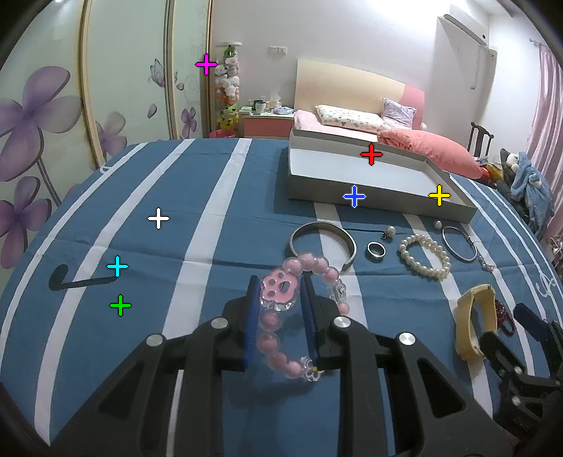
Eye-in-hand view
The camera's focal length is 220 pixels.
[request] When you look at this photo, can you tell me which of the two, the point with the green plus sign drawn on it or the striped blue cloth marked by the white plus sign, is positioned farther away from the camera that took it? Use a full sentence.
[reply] Between the point with the green plus sign drawn on it and the striped blue cloth marked by the white plus sign, the object deeper in the scene is the striped blue cloth marked by the white plus sign.
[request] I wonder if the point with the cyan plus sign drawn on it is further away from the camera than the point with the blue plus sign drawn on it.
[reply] no
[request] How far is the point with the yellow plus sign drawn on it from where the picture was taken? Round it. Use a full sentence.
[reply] The image puts the point with the yellow plus sign drawn on it at a depth of 13 in.
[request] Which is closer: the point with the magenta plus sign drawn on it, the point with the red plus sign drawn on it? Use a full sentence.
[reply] The nearer to the camera, of the point with the magenta plus sign drawn on it and the point with the red plus sign drawn on it, is the point with the red plus sign drawn on it.
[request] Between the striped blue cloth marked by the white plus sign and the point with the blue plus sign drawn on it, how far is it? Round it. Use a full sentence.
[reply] The estimated distance from the striped blue cloth marked by the white plus sign to the point with the blue plus sign drawn on it is 9 in.
